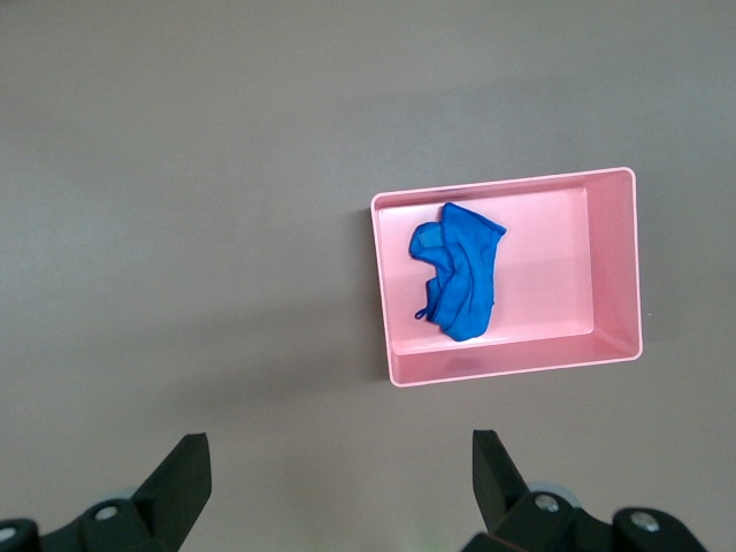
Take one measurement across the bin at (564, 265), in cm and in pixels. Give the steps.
Actual span ≈ 33.2 cm
Edge pixels: (381, 291), (637, 264)
Span in pixels = √((637 − 381)² + (291 − 264)²) = 257 px
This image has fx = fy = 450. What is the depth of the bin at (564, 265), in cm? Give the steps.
Depth = focal length × actual span ÷ span in pixels = 450 × 33.2 ÷ 257 = 58.1 cm
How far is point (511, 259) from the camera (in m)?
0.64
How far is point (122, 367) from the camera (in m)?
0.66
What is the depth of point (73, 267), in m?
0.64
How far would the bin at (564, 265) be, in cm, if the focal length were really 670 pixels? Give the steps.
Depth = focal length × actual span ÷ span in pixels = 670 × 33.2 ÷ 257 = 86.6 cm
